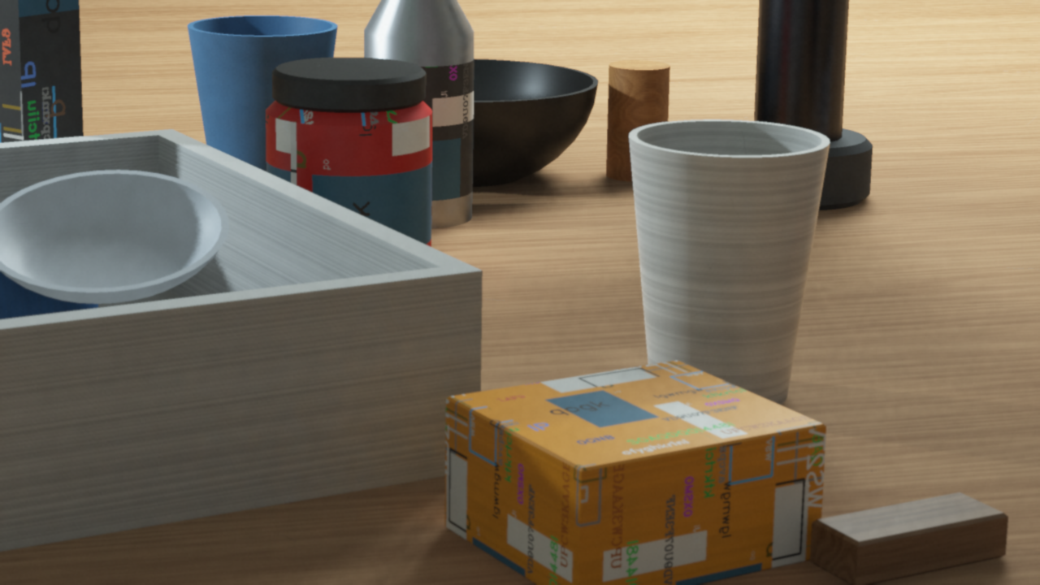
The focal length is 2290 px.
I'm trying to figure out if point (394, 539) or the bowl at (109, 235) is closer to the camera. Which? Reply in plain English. It looks like point (394, 539) is nearer.
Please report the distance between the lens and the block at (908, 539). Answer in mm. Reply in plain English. Approximately 734 millimetres.
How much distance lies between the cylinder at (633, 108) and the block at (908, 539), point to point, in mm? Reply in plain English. approx 620 millimetres
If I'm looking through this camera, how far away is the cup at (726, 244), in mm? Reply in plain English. About 879 millimetres from the camera.
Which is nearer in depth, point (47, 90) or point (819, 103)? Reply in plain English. Point (47, 90).
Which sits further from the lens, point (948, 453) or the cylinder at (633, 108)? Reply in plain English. The cylinder at (633, 108) is further.
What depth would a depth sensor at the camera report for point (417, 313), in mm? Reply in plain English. Approximately 806 millimetres.
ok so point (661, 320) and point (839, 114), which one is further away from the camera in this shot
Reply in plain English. That would be point (839, 114).
